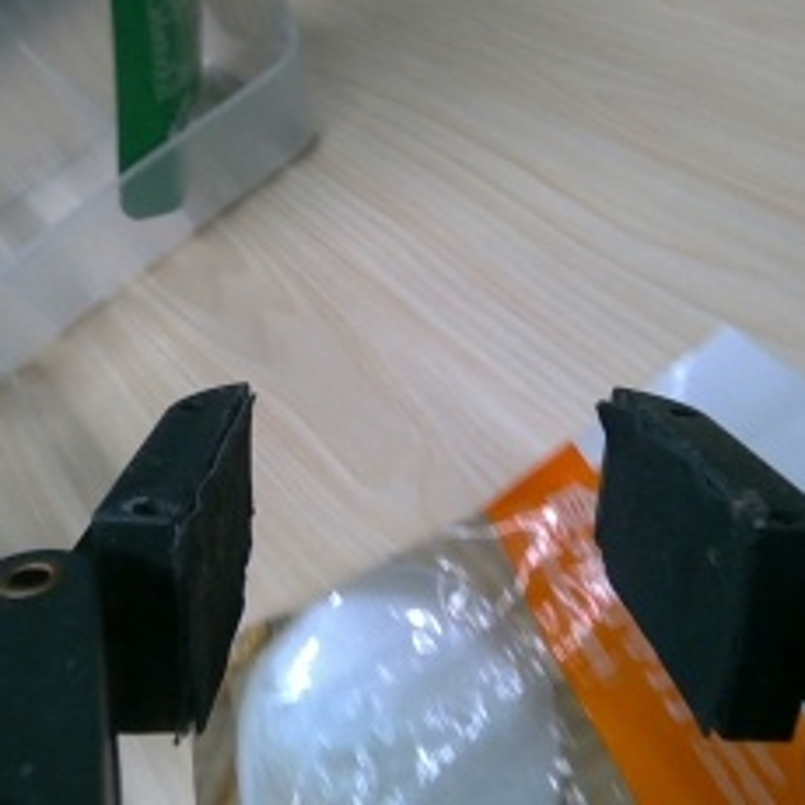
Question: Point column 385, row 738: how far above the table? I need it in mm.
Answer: 34

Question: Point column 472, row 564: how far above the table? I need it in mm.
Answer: 34

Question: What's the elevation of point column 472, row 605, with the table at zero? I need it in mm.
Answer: 32

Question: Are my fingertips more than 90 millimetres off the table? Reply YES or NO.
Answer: YES.

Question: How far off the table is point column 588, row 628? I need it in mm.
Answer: 29

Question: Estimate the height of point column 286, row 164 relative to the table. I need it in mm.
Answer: 0

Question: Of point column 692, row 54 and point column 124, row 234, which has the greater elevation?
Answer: point column 124, row 234

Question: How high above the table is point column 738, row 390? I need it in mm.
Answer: 21

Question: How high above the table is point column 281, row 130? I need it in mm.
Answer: 23

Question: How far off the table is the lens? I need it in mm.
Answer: 221

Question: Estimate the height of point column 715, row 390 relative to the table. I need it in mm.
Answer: 20

